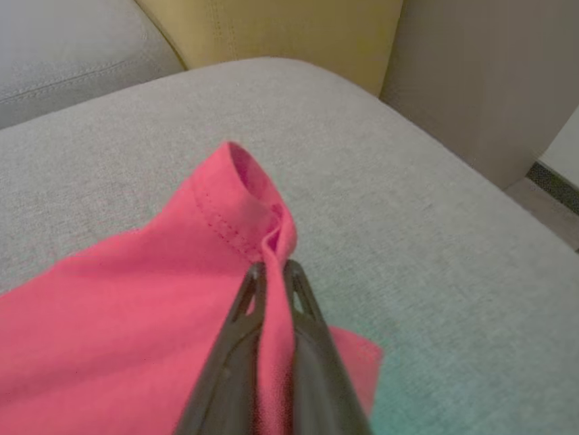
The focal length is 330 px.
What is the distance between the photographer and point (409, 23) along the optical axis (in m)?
0.498

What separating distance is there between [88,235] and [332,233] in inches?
4.97

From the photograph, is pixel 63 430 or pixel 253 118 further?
pixel 253 118

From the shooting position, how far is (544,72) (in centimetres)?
44.5

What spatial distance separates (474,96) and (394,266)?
0.418 metres

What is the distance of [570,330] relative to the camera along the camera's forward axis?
147 mm

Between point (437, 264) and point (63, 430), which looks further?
point (437, 264)

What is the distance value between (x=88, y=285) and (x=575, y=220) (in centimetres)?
83.1

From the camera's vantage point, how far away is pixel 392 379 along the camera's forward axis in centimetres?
12.9

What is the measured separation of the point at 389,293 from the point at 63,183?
193 mm

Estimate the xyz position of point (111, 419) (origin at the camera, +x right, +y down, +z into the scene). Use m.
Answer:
(-0.063, 0.071, 0.107)

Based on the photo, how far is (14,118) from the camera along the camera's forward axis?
1.132ft

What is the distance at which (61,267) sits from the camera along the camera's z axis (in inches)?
5.70

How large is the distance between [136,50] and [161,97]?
0.631 feet

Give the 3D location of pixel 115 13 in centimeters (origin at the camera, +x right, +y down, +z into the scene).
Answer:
(-23.0, -26.8, 44.1)

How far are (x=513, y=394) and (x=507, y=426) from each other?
1.3cm

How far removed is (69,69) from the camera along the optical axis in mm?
366

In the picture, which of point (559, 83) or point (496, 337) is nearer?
point (496, 337)

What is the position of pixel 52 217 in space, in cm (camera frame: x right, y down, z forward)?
(-13.0, 0.0, 17.4)

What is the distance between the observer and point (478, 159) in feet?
1.784

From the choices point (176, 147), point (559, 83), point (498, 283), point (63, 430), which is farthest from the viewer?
point (559, 83)

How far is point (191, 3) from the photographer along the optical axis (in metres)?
0.382

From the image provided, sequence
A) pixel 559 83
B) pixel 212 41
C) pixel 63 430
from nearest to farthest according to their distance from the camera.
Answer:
pixel 63 430 < pixel 212 41 < pixel 559 83
